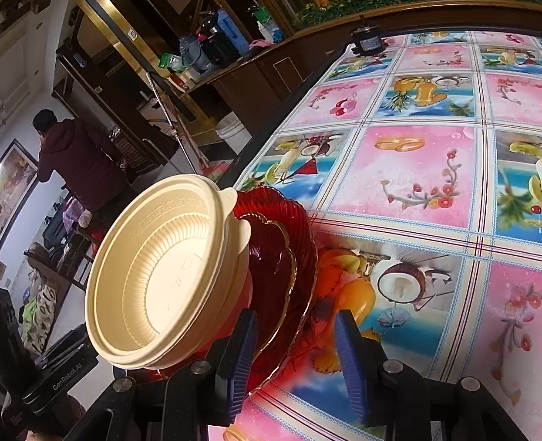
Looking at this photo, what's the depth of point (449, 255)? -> 6.0 inches
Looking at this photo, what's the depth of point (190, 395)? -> 2.4 inches
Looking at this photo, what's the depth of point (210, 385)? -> 2.7 inches
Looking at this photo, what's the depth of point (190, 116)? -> 83.9 inches
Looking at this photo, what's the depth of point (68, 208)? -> 104.5 inches
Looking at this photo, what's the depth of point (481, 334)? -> 4.3 inches
